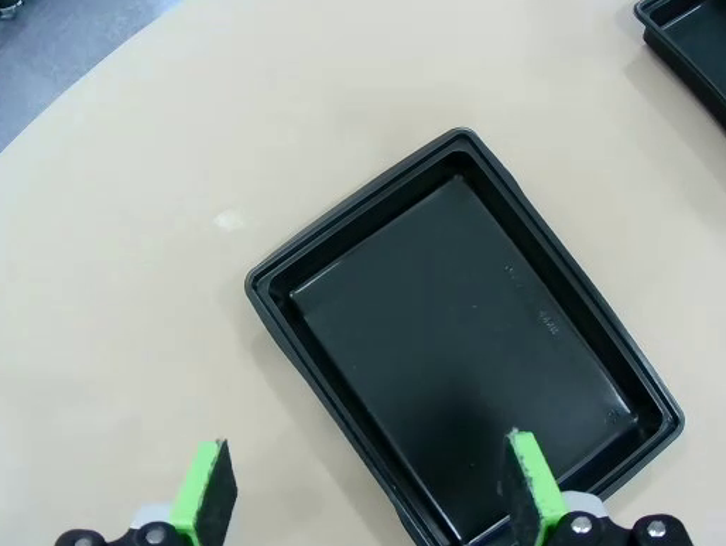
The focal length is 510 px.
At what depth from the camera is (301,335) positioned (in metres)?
0.25

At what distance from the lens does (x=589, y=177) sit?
266 millimetres

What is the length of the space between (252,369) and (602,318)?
7.17 inches

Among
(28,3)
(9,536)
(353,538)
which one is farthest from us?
(28,3)

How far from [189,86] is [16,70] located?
68.38 inches

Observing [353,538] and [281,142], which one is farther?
[281,142]

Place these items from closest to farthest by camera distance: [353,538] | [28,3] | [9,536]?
[353,538] < [9,536] < [28,3]

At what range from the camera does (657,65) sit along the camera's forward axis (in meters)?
0.28

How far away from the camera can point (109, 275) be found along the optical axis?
29.3 cm

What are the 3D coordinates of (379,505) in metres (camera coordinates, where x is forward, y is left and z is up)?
(0.245, -0.008, -0.120)

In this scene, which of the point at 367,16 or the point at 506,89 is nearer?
the point at 506,89

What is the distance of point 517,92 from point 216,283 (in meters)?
0.21

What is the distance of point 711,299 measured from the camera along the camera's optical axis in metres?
0.24

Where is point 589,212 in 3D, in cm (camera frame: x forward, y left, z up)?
(26.2, -12.5, 3.4)

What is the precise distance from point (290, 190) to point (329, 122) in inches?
1.87

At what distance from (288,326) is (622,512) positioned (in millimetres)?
201

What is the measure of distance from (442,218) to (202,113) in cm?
16.8

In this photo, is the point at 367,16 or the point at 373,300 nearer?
the point at 373,300

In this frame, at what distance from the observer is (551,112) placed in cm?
27.7

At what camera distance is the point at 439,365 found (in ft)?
0.83

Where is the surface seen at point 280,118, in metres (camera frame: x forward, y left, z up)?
(0.299, 0.050, 0.094)

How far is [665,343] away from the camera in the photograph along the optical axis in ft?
0.79

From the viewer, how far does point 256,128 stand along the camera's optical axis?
0.30 meters
